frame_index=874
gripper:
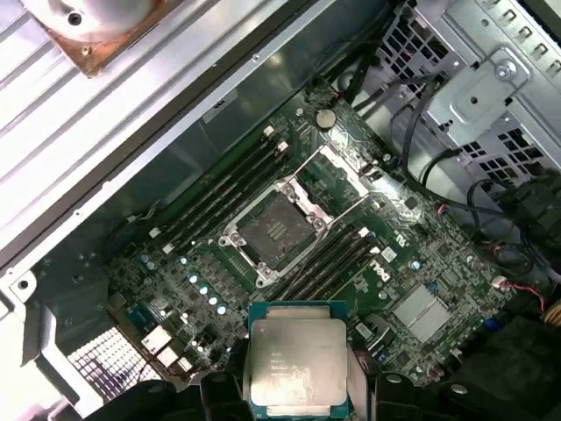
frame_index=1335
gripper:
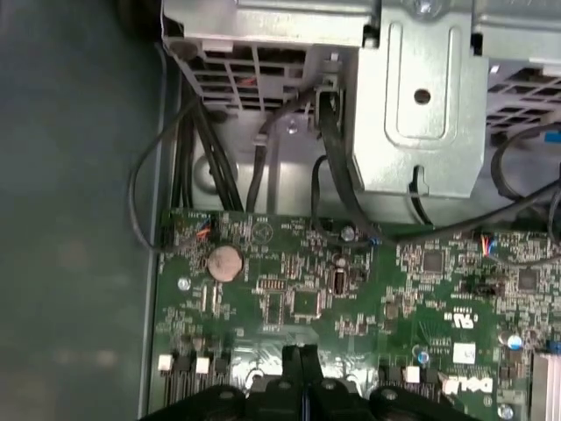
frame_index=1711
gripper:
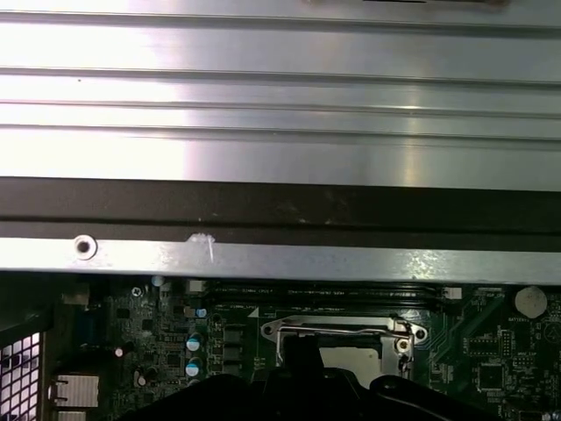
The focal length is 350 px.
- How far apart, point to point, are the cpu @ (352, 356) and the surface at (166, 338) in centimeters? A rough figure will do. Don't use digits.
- Eleven centimetres.
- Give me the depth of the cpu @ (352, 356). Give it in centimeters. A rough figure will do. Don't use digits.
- Twenty-one centimetres.
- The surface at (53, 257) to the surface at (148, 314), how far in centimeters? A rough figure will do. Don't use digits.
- Sixteen centimetres.
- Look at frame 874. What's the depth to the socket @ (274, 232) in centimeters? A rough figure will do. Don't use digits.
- Thirty-five centimetres.
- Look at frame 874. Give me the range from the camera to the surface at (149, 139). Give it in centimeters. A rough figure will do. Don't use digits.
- Twenty centimetres.
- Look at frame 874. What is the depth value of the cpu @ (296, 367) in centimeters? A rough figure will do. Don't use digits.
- Fifteen centimetres.
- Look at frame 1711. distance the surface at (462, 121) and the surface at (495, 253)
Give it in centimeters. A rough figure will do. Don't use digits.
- Twenty-one centimetres.
